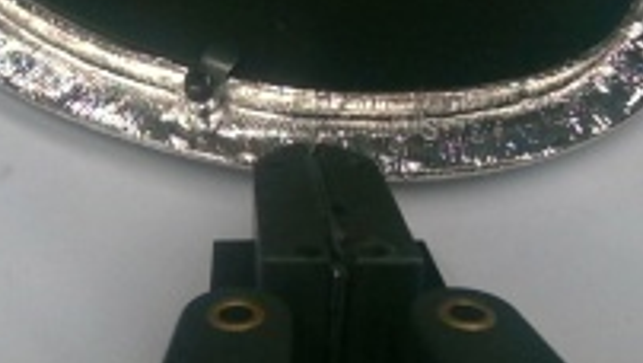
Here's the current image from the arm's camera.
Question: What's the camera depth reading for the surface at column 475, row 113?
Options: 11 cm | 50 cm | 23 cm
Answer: 11 cm

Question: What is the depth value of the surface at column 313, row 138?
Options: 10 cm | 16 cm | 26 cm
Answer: 10 cm

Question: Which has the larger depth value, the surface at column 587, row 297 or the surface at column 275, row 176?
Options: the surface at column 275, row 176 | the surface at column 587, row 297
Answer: the surface at column 587, row 297

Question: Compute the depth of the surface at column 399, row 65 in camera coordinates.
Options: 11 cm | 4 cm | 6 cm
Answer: 11 cm

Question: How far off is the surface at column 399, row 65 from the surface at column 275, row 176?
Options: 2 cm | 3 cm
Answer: 3 cm

